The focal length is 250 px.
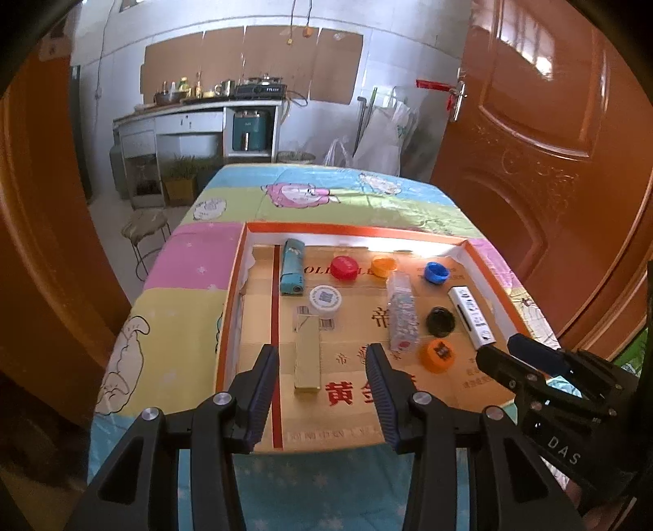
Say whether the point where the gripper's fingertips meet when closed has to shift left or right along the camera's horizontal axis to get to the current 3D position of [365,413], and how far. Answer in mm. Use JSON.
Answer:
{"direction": "right", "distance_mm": 30}

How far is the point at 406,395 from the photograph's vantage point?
0.08 metres

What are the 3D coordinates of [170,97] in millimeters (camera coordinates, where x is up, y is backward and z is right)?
(1225, -1044, -997)

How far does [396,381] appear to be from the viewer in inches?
3.54

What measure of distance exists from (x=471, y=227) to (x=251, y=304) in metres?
0.45

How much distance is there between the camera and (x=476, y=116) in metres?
0.62

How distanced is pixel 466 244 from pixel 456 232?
0.351 feet

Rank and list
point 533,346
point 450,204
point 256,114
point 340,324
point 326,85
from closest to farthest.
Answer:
point 533,346, point 340,324, point 450,204, point 256,114, point 326,85

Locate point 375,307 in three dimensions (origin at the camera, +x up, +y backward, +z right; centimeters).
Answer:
(-2.1, -23.5, 4.9)

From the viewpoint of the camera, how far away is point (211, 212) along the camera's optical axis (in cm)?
33.7

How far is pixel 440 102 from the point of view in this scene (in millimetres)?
1155

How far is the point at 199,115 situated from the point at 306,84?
0.87m

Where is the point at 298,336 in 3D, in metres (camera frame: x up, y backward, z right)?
(-0.041, -0.200, -0.021)

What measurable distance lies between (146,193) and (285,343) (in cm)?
201.1

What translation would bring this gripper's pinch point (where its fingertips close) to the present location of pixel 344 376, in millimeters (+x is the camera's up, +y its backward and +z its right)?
(-35, -54, 16)

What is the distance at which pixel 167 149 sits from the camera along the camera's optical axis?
1.33m

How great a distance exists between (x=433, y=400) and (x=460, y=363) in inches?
6.35

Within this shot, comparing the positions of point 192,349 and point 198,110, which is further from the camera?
point 198,110

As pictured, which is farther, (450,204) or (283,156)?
(283,156)

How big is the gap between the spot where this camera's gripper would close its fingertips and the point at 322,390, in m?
0.06

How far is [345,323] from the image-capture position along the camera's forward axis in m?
0.22

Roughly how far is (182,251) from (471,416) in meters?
0.31

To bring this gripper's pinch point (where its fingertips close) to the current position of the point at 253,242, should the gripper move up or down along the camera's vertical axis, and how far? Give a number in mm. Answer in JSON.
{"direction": "up", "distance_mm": 85}

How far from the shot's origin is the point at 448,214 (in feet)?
1.51

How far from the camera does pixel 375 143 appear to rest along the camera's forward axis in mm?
1270

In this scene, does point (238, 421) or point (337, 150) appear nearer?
point (238, 421)

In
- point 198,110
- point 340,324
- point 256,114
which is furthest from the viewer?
point 256,114
